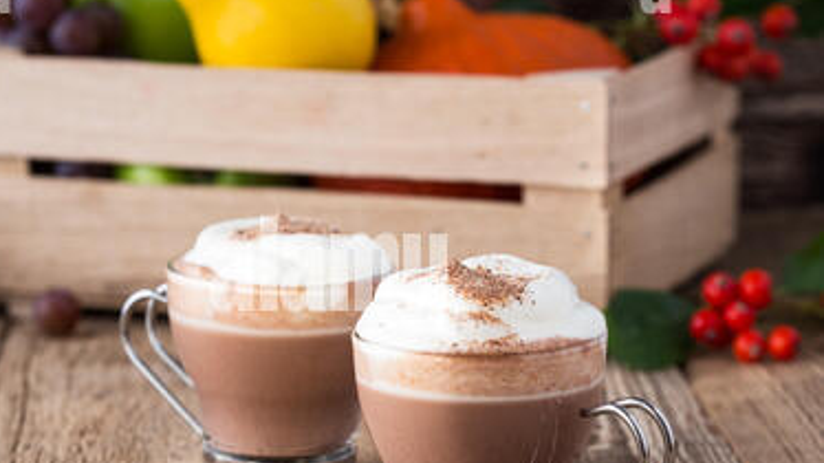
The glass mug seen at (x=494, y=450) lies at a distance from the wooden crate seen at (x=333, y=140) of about 12.6 in.
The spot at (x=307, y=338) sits 35.0 in from the camera.
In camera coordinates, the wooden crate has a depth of 43.4 in.
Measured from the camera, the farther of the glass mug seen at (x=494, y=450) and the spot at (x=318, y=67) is the spot at (x=318, y=67).
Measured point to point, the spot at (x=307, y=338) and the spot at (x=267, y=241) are 1.6 in apart.
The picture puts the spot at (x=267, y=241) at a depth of 35.3 in.
